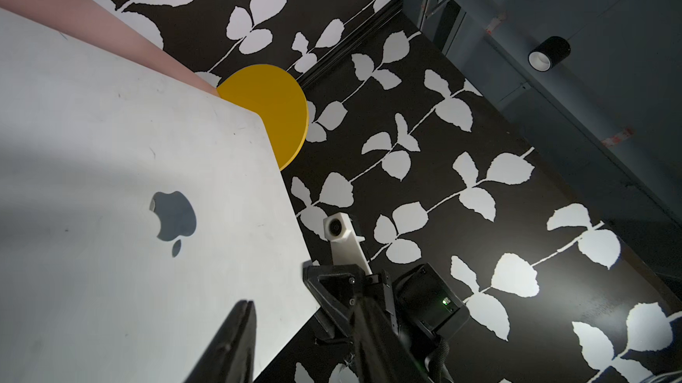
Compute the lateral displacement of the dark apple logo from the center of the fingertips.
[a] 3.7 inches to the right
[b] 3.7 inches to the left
[b] 3.7 inches to the left

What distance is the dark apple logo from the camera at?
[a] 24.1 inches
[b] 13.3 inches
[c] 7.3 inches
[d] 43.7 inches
[c] 7.3 inches

